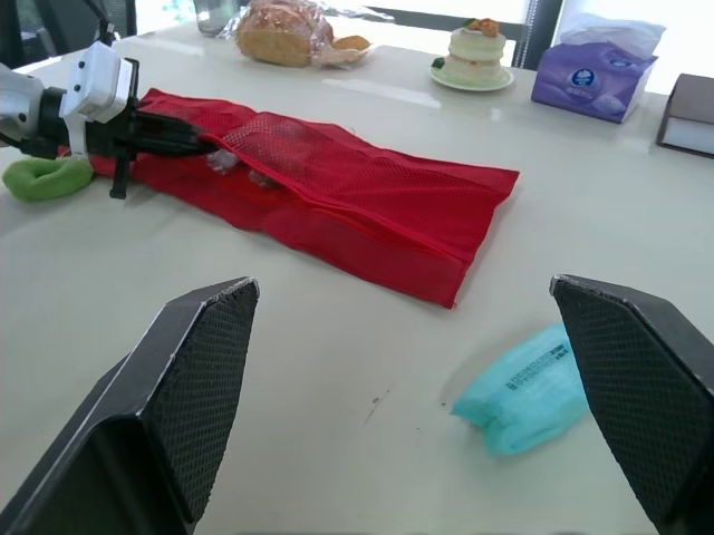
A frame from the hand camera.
Need the closer of the surface at <268, 140> and the surface at <653, 412> to the camera.
Answer: the surface at <653, 412>
Which object, the surface at <626, 80> or the surface at <428, 482>, has more distance to the camera?
Answer: the surface at <626, 80>
Estimate the camera's range to the surface at <160, 315>. Use centimetres.
Answer: 7.5 cm
What's the depth of the surface at <549, 456> in this frame in centimetres?
Answer: 22.1 cm
Give me the range from the camera to the surface at <128, 120>. Use centimetres.
Answer: 36.4 cm
Measure how far the surface at <549, 456> and the surface at <128, 120> are from each other. Use centimetres.
Answer: 39.6 cm
I'd like to know the distance between the surface at <268, 140> and the surface at <653, 412>. Use centimetres.
Answer: 41.4 cm
